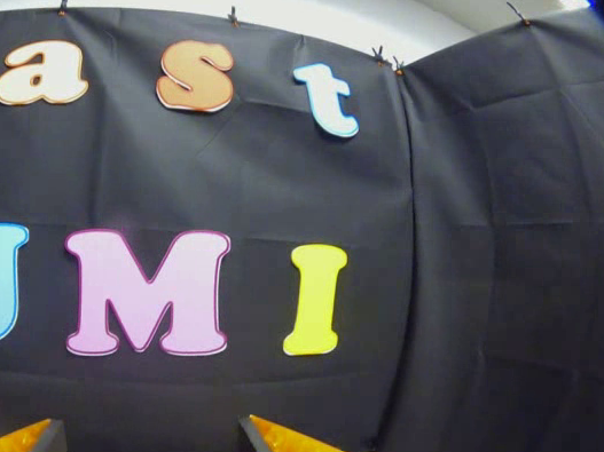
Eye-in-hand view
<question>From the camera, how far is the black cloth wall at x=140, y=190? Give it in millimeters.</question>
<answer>799 millimeters</answer>
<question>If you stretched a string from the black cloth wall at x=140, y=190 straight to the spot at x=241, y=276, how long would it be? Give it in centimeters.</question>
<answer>33.1 centimeters</answer>
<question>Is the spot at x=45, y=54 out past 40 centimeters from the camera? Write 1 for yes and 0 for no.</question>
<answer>1</answer>
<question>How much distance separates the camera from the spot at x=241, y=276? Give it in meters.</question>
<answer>0.873 meters</answer>
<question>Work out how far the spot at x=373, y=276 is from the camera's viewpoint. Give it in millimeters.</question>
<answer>1053 millimeters</answer>
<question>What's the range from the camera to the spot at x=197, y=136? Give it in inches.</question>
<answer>35.1 inches</answer>
